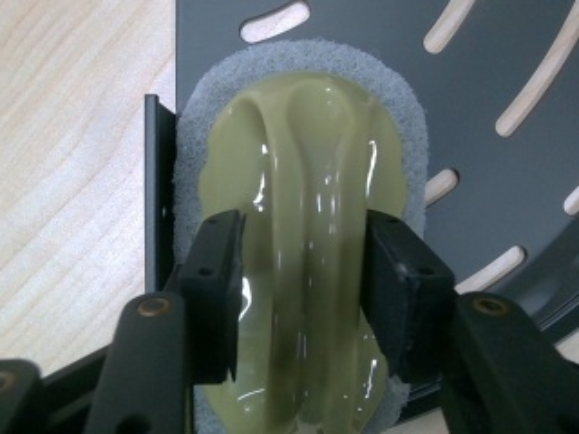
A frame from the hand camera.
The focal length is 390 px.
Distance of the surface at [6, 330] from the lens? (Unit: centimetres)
14.3 centimetres
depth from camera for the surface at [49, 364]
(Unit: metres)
0.146 metres
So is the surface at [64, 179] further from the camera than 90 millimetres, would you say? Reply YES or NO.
YES
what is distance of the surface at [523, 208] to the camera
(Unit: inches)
6.1 inches
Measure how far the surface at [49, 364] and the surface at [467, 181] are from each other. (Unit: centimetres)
17.5 centimetres
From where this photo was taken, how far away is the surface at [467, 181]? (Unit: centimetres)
15.1 centimetres
